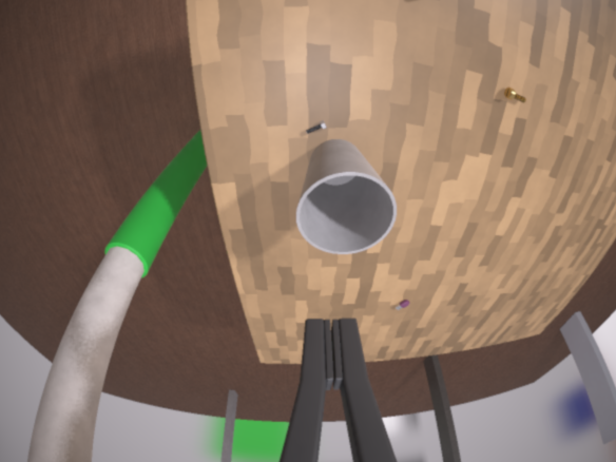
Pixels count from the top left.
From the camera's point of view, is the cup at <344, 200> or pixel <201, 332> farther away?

Pixel <201, 332>

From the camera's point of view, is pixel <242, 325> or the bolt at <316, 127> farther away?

Pixel <242, 325>

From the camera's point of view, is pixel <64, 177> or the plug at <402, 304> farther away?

Pixel <64, 177>

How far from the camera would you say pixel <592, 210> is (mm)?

Roughly 371 millimetres

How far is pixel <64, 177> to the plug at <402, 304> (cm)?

Roughly 151.8 centimetres

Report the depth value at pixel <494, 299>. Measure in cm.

Roughly 53.6 centimetres

